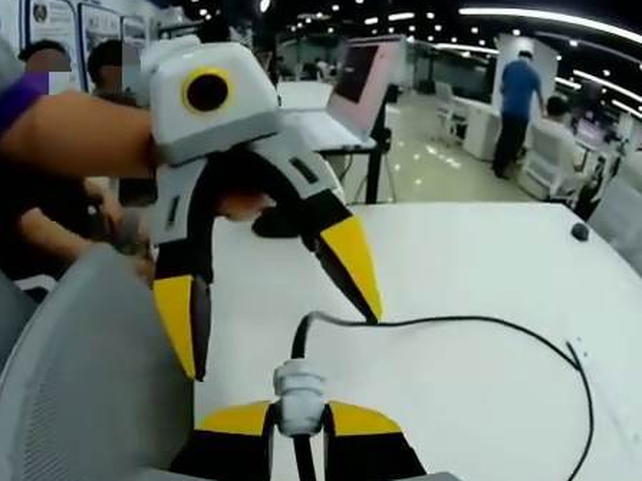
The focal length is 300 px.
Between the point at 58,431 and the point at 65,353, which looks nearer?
the point at 58,431

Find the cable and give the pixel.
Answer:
[504, 322]

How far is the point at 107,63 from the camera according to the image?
987 mm

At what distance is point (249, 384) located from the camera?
12.45 inches

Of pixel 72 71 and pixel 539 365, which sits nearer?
pixel 539 365

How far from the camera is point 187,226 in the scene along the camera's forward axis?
0.154m

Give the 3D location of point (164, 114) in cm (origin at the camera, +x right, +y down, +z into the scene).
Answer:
(-8.6, -7.4, 14.6)

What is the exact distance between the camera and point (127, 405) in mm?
227

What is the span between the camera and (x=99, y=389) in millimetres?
206

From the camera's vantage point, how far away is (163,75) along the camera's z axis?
0.132 m

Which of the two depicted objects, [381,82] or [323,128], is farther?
[323,128]

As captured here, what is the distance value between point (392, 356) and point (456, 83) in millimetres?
5912

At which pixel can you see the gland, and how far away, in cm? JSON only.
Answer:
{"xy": [302, 395], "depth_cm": 10.7}

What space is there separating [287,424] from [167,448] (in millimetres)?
259

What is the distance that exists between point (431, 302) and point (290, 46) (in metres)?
5.717

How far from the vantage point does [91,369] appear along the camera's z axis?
0.683ft

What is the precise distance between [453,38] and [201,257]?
6.503 meters

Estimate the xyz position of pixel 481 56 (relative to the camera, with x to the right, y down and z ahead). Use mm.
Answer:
(3168, -3523, 4456)

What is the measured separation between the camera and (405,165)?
321.2 cm
